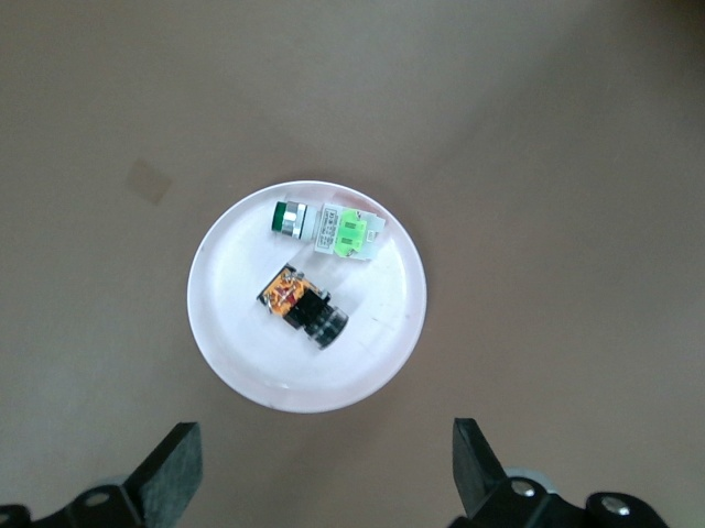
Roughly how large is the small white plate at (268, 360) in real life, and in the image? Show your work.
Physical size ≈ 18.6 cm
Edge pixels: (187, 297), (425, 297)
Size in pixels = 425 - 187 = 238 px
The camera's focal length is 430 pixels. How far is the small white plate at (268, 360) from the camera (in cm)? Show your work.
Distance = focal length · physical size / size in pixels = 430 · 18.6 / 238 = 33.6 cm
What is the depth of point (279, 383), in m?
0.354
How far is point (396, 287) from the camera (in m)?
0.355
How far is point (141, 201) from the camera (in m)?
0.322
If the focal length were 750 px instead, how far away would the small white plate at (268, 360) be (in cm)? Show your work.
Distance = focal length · physical size / size in pixels = 750 · 18.6 / 238 = 58.6 cm
